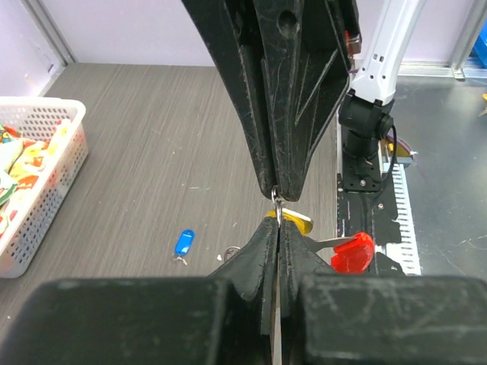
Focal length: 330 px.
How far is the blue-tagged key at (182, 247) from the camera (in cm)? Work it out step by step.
Real size ≈ 5.2 cm
Edge pixels: (179, 260), (187, 230)
Size in pixels = √((187 − 179)² + (260 − 230)²) = 31 px
Depth = focal length × real size ÷ size in pixels = 330 × 5.2 ÷ 31 = 55.4 cm
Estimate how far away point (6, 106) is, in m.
0.625
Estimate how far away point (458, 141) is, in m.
0.670
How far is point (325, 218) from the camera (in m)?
0.574
